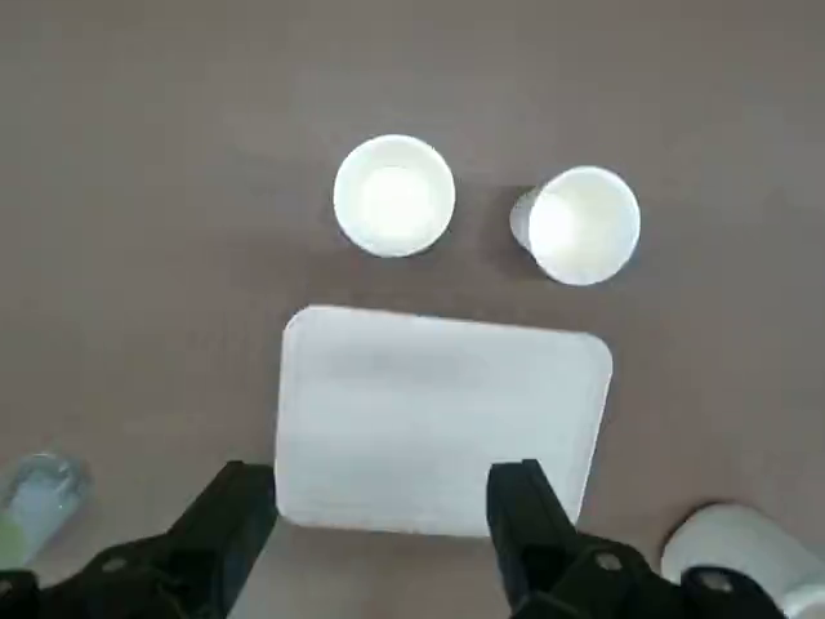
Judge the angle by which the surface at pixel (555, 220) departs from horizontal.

3 deg

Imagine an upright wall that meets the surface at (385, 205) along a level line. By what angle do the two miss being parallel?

89 deg

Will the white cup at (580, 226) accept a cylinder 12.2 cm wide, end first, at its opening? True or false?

False

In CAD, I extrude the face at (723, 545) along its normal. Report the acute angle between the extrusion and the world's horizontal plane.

4 deg

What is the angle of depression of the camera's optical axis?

78 deg

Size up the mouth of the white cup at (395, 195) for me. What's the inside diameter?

7.2 cm

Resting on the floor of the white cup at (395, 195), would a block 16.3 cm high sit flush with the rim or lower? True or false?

False

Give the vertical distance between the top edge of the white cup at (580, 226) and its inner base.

10.4 cm

